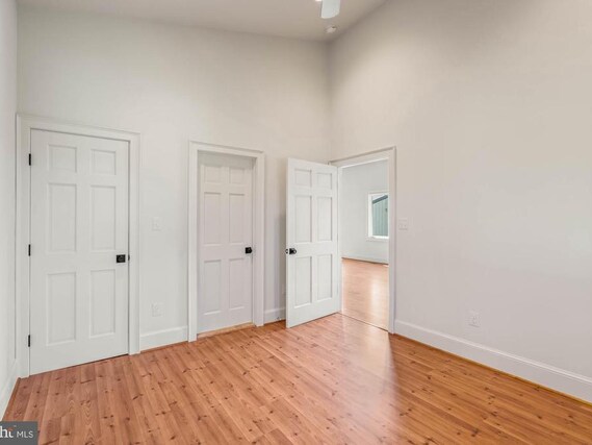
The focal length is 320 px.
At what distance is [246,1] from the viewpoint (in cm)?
323

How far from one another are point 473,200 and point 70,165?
370 centimetres

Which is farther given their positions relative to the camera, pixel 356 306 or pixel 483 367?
pixel 356 306

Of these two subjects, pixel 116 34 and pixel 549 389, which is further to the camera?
pixel 116 34

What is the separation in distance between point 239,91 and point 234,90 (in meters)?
0.07

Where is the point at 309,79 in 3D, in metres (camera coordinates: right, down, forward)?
(0.19, -1.96, 4.38)

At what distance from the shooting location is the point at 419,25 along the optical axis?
3.39 m

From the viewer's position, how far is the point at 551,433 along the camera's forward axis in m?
1.93

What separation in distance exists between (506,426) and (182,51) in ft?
14.1

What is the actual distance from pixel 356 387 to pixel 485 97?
2742mm

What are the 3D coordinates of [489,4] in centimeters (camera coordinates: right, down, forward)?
(172, -194, 282)

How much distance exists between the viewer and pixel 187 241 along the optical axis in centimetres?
344

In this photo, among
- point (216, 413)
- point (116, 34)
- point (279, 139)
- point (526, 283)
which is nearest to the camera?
point (216, 413)

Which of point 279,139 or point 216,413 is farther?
point 279,139

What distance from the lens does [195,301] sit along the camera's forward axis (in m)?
3.46

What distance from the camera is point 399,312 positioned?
362 cm

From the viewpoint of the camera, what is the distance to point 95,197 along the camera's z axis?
9.78 ft

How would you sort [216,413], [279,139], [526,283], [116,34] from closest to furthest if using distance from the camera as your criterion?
1. [216,413]
2. [526,283]
3. [116,34]
4. [279,139]

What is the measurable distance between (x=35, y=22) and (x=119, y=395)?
318 centimetres

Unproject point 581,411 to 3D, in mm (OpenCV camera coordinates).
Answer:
(1952, 1289, 2164)

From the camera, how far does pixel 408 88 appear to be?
3.51m

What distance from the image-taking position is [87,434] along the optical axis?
1954mm

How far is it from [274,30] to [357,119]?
4.86 feet
